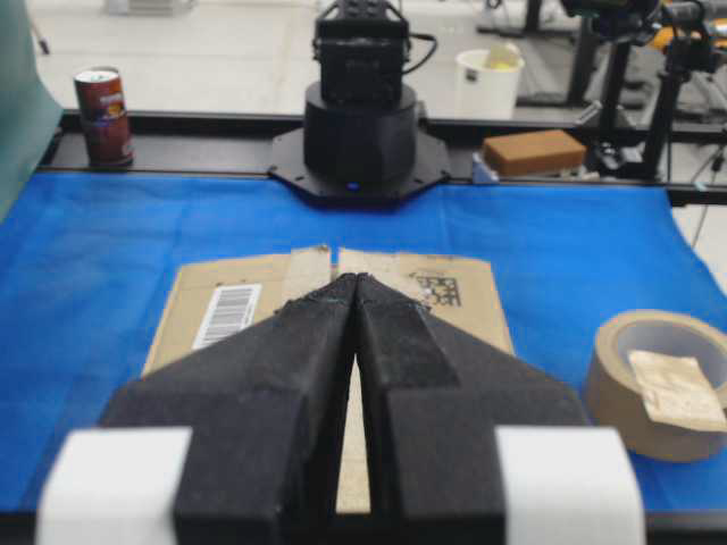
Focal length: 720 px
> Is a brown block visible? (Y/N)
Y.
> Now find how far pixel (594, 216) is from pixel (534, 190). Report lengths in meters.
0.077 metres.
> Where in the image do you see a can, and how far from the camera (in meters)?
(103, 114), 0.836 metres
